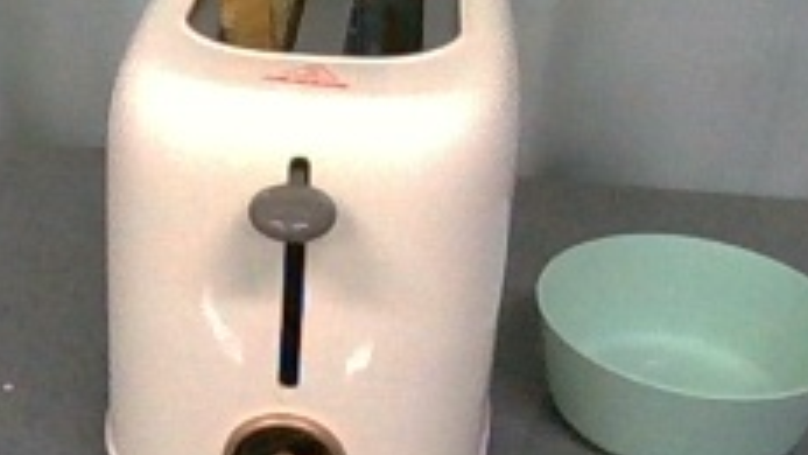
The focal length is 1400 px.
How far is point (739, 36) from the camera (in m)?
0.691
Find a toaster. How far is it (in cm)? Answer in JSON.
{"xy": [316, 190], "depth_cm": 38.9}
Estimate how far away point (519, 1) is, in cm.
69.8
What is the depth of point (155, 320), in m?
0.433
